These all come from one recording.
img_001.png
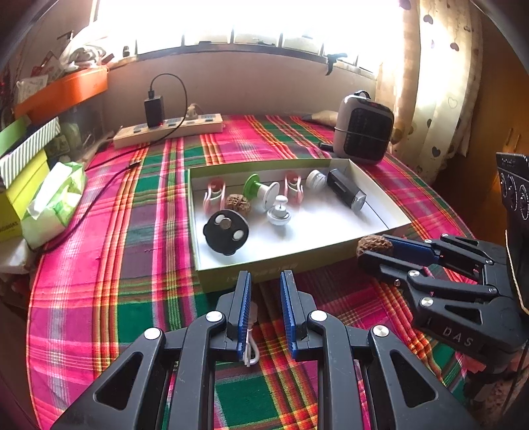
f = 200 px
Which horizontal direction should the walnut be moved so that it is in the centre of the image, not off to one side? Left.
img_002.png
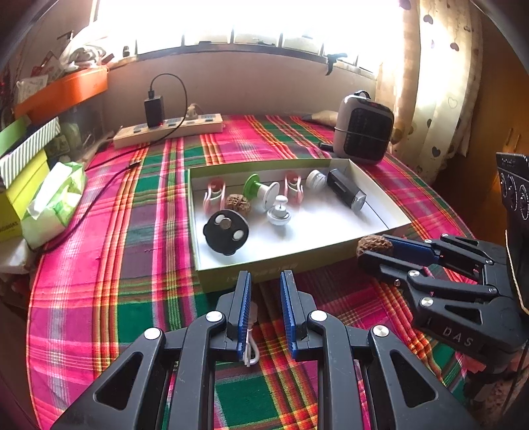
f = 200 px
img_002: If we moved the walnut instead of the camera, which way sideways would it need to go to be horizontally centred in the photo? Left.
